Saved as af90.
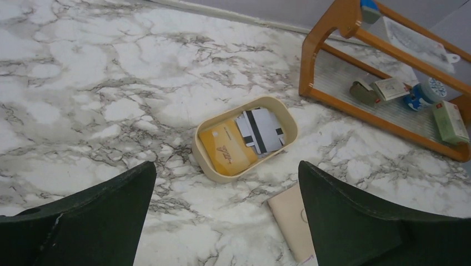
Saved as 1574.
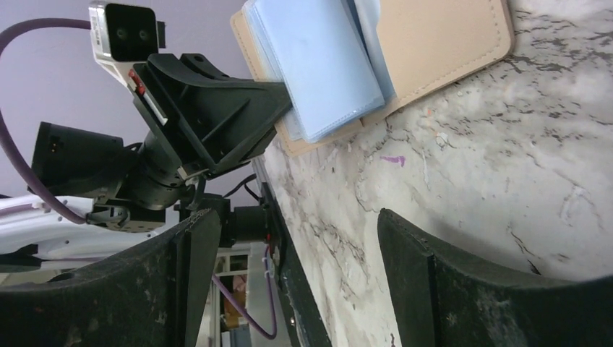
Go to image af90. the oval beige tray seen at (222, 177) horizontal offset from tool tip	Left: 0.014 metres
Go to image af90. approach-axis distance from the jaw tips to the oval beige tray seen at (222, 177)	0.095 metres
